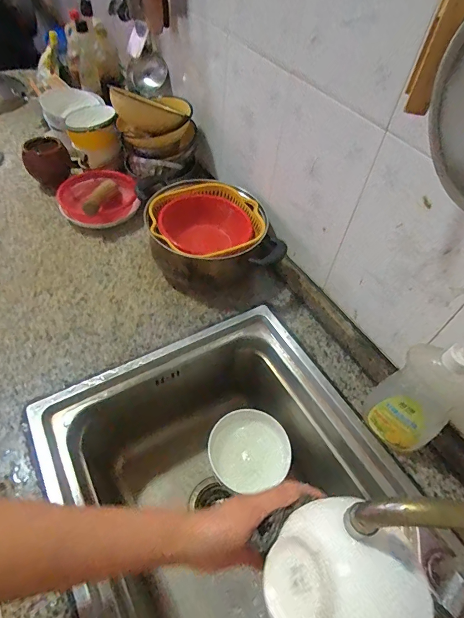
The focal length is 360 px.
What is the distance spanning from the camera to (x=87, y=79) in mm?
1120

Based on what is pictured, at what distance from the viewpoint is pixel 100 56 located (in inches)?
41.86

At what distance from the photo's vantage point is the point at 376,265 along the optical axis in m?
0.555

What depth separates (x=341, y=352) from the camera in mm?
669

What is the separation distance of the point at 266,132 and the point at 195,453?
65.7 centimetres

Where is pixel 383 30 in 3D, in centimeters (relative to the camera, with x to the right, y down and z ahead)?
(17.1, -31.5, 41.1)

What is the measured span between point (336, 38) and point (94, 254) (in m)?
0.595

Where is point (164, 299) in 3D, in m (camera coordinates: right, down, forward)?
(-0.133, -0.018, 0.719)

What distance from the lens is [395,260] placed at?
20.45 inches

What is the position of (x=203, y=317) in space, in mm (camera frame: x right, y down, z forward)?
(-55, 15, 701)

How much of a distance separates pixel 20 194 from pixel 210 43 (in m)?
0.583

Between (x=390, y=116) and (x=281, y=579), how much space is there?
1.655 ft

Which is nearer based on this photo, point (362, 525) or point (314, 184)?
point (362, 525)

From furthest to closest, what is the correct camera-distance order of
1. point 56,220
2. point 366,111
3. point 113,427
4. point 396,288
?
point 56,220 > point 113,427 > point 396,288 > point 366,111

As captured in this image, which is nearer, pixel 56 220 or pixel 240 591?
pixel 240 591

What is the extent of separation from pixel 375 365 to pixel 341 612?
0.400 m

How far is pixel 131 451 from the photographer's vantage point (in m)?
0.751

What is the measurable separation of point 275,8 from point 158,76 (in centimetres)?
48.2

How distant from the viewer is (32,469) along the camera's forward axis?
0.521 meters

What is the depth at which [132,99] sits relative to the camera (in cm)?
78.0

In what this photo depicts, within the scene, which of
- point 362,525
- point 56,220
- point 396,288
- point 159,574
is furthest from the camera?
point 56,220

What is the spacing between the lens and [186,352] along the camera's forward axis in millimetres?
654

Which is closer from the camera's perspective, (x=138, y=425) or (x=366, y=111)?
(x=366, y=111)
